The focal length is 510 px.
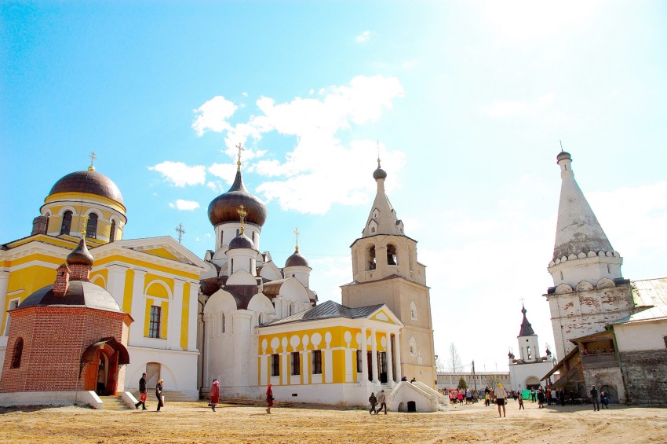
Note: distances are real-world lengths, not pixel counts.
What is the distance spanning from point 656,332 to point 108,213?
2943 centimetres

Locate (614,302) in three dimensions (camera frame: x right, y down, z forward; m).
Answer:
(16.48, 4.75, 30.19)

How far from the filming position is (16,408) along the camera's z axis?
15703mm

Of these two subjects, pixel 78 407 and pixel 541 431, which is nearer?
pixel 541 431

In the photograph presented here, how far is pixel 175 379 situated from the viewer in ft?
81.5

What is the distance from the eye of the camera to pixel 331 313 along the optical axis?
25.9 metres

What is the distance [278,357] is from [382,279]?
7.37m

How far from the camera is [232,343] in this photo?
1089 inches

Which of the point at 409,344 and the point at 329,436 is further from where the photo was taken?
the point at 409,344

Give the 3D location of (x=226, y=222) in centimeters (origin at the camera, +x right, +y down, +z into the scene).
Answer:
(-736, 5, 3531)

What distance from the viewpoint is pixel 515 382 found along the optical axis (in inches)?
2163

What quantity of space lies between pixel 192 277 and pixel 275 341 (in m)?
5.57

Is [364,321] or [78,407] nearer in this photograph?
[78,407]

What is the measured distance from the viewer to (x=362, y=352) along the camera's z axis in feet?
80.9

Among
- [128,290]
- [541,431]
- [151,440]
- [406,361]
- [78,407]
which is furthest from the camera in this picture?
[406,361]

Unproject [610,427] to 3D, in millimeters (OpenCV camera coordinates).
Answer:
(7096, 5254, 13180)

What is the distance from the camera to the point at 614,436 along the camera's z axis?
1104 cm

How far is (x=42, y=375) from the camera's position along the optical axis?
55.1 feet

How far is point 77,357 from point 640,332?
81.4ft

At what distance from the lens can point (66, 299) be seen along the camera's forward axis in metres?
17.9

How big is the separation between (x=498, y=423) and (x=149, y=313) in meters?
17.2

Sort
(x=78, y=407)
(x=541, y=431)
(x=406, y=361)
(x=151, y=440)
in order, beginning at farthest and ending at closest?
(x=406, y=361)
(x=78, y=407)
(x=541, y=431)
(x=151, y=440)

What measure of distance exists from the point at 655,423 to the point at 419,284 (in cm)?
1809
